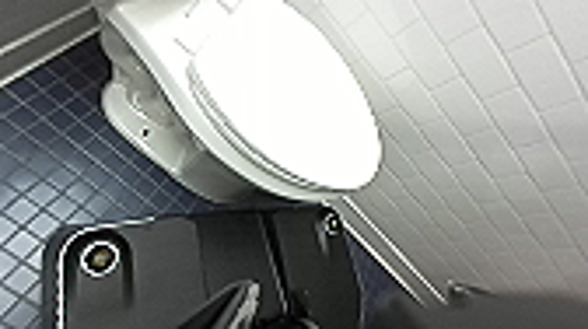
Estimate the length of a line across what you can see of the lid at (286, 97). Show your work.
Real span: about 40.5 cm
Opposite edges: (221, 32), (370, 181)
Apparent span = sqrt((370 - 221)^2 + (181 - 32)^2) = 211 px
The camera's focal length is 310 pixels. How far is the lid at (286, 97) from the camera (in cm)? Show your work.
Distance = focal length * real span / apparent span = 310 * 40.5 / 211 = 59.5 cm
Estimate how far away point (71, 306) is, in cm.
47.3
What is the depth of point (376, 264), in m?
1.328
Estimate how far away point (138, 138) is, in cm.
85.5
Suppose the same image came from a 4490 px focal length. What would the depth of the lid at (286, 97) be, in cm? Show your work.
Distance = focal length * real span / apparent span = 4490 * 40.5 / 211 = 861.8 cm
